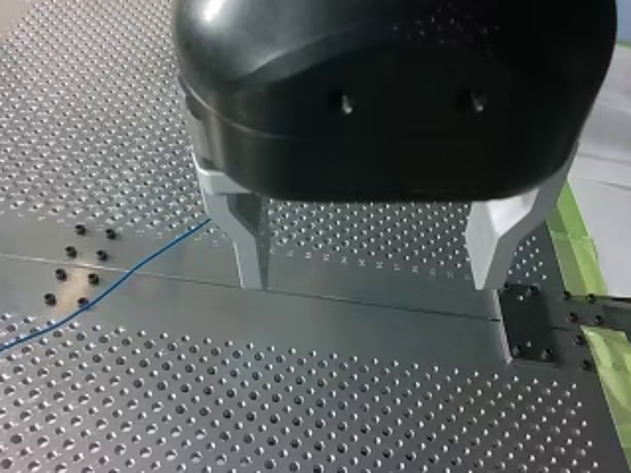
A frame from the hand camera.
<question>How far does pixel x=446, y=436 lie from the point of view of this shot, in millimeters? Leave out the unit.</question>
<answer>528</answer>
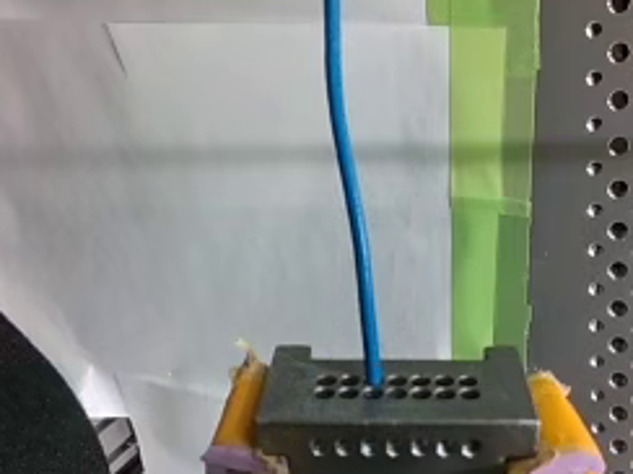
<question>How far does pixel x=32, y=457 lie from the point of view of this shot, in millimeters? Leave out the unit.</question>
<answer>558</answer>
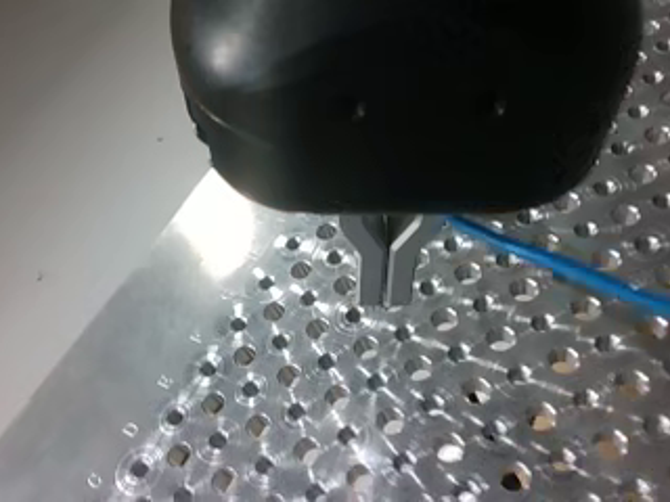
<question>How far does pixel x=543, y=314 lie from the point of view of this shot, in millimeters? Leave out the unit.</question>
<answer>209</answer>
